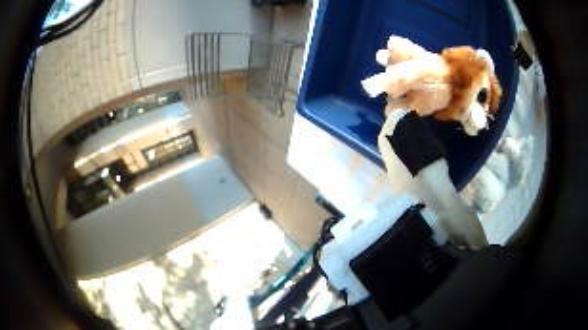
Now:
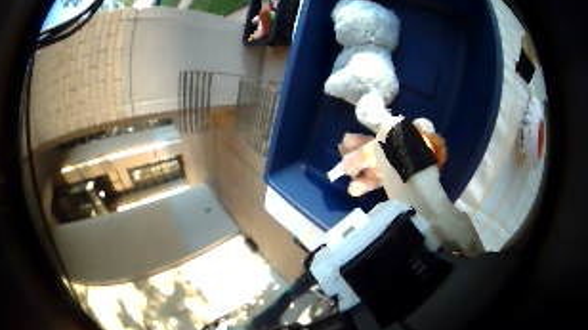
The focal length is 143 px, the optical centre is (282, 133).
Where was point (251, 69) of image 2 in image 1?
[261, 30]
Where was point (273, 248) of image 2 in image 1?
[288, 215]
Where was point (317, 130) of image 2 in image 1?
[354, 55]
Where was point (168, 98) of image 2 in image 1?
[176, 65]
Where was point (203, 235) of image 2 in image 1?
[219, 205]
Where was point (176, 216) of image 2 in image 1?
[192, 188]
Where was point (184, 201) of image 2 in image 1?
[199, 173]
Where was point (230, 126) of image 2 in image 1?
[241, 94]
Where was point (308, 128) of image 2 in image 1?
[343, 52]
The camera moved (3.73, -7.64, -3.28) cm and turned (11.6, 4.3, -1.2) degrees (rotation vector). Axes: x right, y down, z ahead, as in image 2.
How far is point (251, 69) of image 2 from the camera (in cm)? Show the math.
Same point in image 1: (261, 30)
Lens distortion: too large to triangulate
Depth: about 133.5 cm
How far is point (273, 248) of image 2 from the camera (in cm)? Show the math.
Same point in image 1: (288, 215)
Lens distortion: too large to triangulate
Depth: about 199.7 cm
